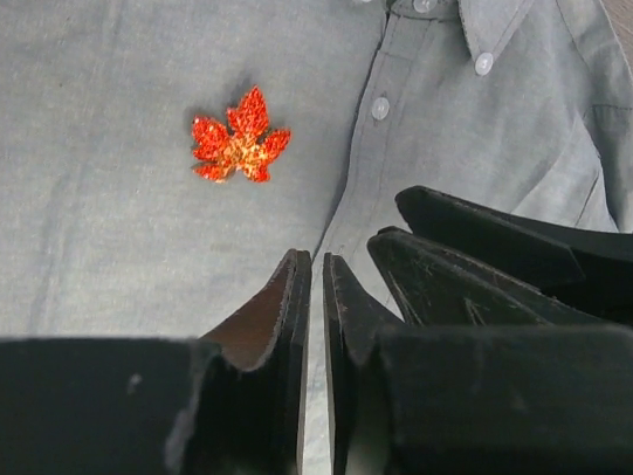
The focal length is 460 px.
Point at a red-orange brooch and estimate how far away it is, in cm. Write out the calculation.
Location: (226, 153)
Edge pixels: (194, 168), (267, 130)
Apparent size = sqrt((267 - 194)**2 + (168 - 130)**2) = 82 px
Real size ~ 3.6 cm
Distance = focal length * real size / apparent size = 460 * 3.6 / 82 = 20.2 cm
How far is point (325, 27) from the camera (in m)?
0.210
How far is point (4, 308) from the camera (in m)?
0.177
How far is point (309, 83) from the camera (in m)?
0.215
